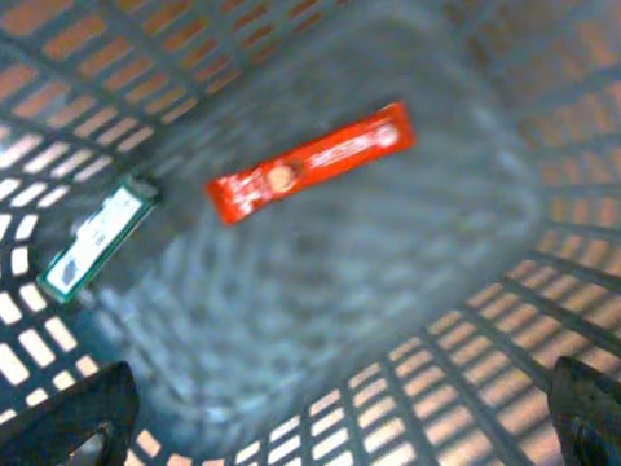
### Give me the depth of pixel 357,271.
Around 32.9 cm

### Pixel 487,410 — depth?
Around 21.1 cm

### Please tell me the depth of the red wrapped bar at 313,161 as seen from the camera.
Around 31.2 cm

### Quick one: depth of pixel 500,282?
Around 30.3 cm

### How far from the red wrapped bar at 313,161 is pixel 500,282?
Around 16.6 cm

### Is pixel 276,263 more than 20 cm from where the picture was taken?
Yes

